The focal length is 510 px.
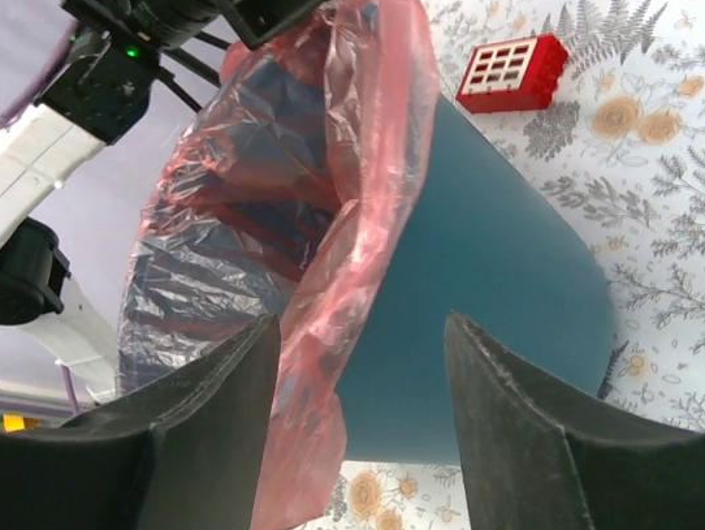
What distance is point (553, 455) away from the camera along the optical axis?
6.5cm

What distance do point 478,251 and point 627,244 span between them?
210mm

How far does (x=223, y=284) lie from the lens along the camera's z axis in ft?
1.115

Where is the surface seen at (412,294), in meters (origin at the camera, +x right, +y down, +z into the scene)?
(0.026, 0.013, 0.217)

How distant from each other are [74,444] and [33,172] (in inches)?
16.74

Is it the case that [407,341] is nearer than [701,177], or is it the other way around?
[407,341]

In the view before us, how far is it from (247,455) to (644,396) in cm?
32.2

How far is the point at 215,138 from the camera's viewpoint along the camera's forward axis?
1.094 feet

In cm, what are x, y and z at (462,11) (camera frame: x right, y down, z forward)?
(14.1, -32.4, 64.0)

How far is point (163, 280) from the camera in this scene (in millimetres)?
339

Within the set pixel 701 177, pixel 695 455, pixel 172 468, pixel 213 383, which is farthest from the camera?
pixel 701 177

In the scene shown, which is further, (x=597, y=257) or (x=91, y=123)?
(x=597, y=257)

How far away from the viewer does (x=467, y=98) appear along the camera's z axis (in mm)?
533

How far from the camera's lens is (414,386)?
0.231 meters

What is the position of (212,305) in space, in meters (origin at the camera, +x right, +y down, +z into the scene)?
(-0.091, 0.026, 0.335)

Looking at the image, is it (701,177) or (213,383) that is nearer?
(213,383)

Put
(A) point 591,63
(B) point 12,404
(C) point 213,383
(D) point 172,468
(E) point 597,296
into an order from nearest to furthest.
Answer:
(D) point 172,468 → (C) point 213,383 → (E) point 597,296 → (A) point 591,63 → (B) point 12,404

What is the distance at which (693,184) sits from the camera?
36.2 cm

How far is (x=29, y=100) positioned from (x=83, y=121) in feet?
0.165

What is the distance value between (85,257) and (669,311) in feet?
2.971

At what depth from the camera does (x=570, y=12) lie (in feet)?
1.660

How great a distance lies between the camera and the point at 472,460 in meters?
0.115

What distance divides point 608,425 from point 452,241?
162 millimetres
